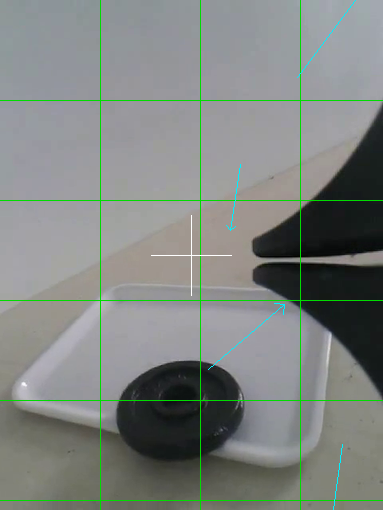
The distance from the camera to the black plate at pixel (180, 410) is 27.4 centimetres.
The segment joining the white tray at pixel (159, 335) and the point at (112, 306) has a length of 9.4 centimetres.
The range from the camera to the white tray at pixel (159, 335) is 40.1 centimetres.
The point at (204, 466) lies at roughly 26.1 centimetres from the camera.
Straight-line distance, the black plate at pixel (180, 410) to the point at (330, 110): 83.0 centimetres.
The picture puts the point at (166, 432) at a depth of 25.7 centimetres.
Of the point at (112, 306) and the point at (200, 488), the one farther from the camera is the point at (112, 306).
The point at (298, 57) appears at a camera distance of 77.0 centimetres.
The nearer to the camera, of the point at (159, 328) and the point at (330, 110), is the point at (159, 328).
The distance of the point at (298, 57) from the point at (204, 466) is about 76.3 centimetres.
